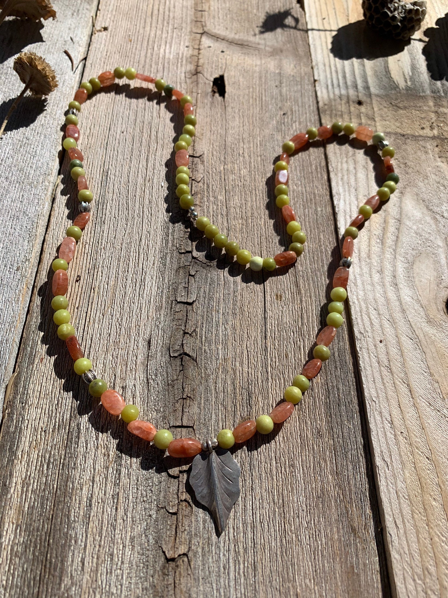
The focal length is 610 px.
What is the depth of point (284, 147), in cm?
32.1
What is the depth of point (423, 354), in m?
0.266
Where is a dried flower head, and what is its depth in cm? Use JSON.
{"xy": [35, 73], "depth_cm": 30.2}
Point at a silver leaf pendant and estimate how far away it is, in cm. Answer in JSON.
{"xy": [216, 483], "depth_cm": 23.8}
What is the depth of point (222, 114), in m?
0.335
